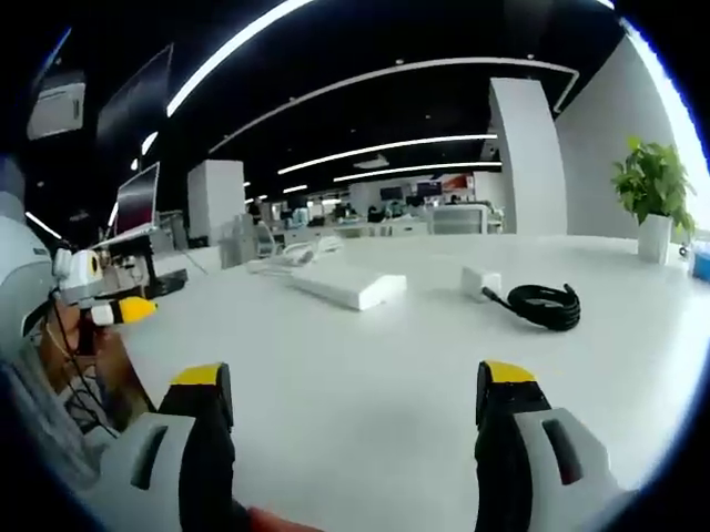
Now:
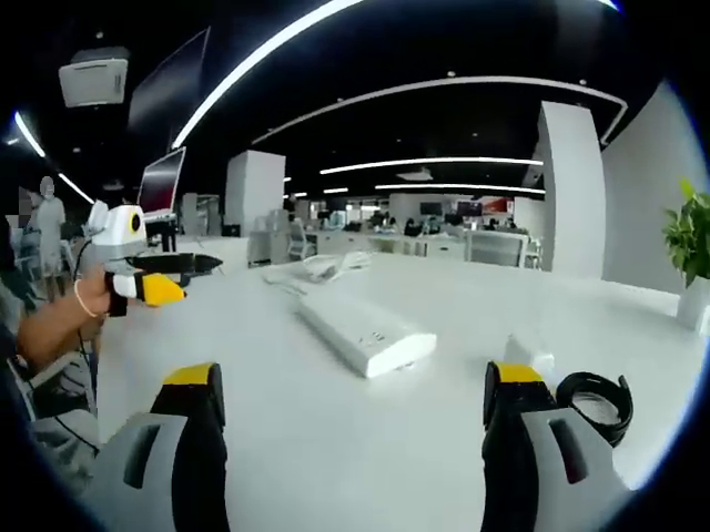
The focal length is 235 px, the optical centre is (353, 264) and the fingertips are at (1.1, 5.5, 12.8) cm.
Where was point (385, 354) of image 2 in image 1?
[370, 290]
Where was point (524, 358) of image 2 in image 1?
[475, 280]
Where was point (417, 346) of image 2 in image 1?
[393, 285]
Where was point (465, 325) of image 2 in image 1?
[431, 274]
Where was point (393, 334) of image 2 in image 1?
[373, 277]
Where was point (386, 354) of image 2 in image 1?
[371, 290]
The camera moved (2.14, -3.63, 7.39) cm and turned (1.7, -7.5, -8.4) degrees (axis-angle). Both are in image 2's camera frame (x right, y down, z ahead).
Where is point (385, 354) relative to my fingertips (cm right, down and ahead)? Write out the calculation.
In image 1: (370, 290)
Lens distortion: too large to triangulate
Depth by eye ≈ 20.1 cm
Right of the camera ≈ 2.9 cm
Down from the camera ≈ 8.2 cm
From the fingertips = (right, down, depth) - fingertips = (2.9, 8.2, 20.1) - (1.1, 5.5, 12.8) = (1.8, 2.7, 7.3) cm
Would closing now pinch that exact spot? no
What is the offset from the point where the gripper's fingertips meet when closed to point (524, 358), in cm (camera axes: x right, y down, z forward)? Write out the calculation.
In image 1: (475, 280)
Lens distortion: too large to triangulate
Depth by eye ≈ 15.9 cm
Right of the camera ≈ 15.5 cm
Down from the camera ≈ 8.6 cm
From the fingertips = (right, down, depth) - fingertips = (15.5, 8.6, 15.9) - (1.1, 5.5, 12.8) = (14.4, 3.1, 3.1) cm
Would closing now pinch that exact spot? no
